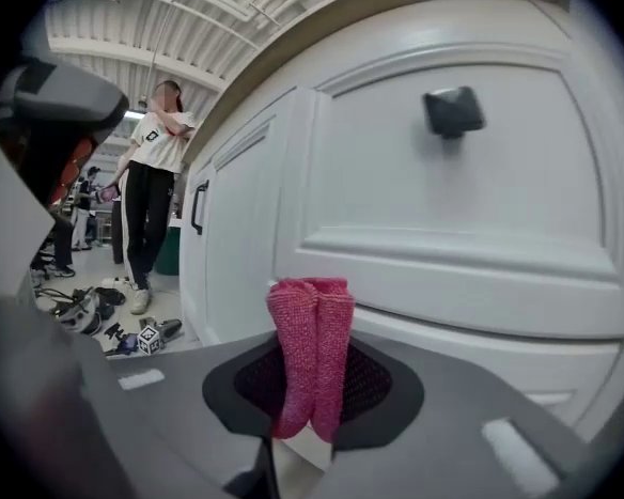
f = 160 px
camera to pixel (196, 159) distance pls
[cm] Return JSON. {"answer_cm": 49.2}
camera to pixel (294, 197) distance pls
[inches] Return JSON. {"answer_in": 5.6}
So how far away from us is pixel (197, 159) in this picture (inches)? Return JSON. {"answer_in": 19.0}
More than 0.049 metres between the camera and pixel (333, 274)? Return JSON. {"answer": true}
